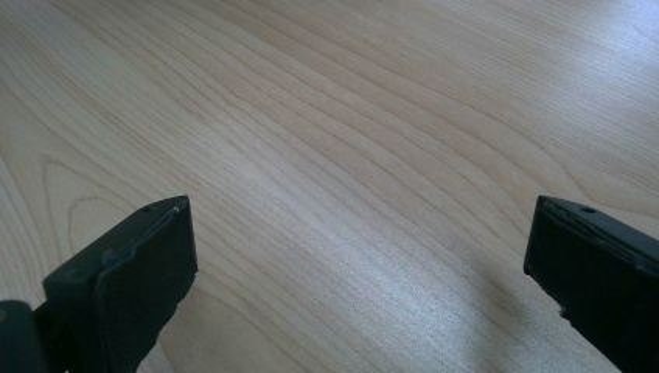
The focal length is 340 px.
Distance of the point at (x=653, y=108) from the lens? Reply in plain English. I'd estimate 14 cm.
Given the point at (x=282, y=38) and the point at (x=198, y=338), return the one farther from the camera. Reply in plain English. The point at (x=282, y=38) is more distant.
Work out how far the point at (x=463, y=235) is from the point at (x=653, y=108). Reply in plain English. Around 10 cm.
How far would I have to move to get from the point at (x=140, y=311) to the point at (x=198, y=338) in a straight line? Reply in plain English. My estimate is 4 cm.
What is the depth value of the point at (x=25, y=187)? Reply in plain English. Roughly 13 cm.
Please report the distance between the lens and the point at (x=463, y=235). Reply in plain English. 12 cm from the camera.
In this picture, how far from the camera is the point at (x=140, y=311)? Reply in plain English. 7 cm or so.
